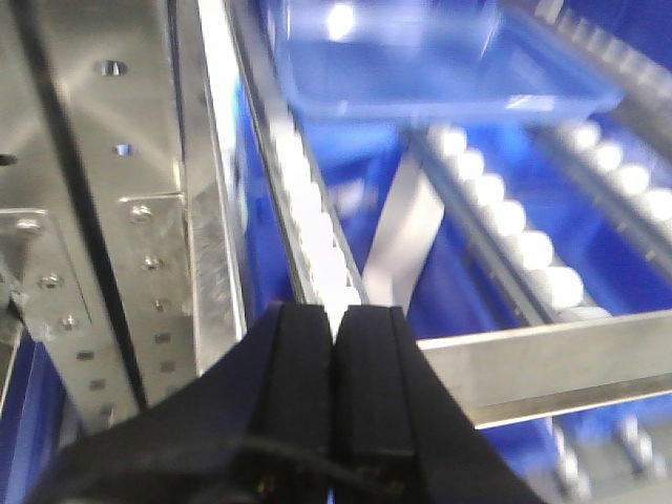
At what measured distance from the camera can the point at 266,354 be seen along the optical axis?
9.1 centimetres

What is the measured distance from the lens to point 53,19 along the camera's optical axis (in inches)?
8.69

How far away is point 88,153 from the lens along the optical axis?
27.4 centimetres

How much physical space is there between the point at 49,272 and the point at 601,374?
348 millimetres

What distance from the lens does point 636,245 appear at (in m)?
0.425

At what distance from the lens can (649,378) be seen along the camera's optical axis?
33.5cm

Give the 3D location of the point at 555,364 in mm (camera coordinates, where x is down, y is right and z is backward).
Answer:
(78, 134, -301)

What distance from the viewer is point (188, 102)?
16.32 inches

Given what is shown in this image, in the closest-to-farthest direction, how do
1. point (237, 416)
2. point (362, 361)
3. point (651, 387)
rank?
point (237, 416), point (362, 361), point (651, 387)

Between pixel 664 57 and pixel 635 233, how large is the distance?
1.125 feet

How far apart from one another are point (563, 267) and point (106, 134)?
0.997ft

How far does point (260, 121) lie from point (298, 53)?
0.414 ft

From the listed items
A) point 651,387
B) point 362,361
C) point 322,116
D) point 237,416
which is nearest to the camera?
point 237,416

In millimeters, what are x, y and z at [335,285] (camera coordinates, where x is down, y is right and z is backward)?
(35, 7, -323)

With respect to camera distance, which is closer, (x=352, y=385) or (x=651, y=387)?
(x=352, y=385)

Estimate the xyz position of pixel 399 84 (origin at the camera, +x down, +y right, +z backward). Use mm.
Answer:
(-154, 81, -553)

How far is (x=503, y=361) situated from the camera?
0.944ft

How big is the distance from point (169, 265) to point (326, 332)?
28.1cm

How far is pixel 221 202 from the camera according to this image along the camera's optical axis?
0.323 m

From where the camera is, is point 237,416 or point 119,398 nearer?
point 237,416

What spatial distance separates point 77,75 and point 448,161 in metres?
0.309

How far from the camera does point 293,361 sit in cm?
9.1
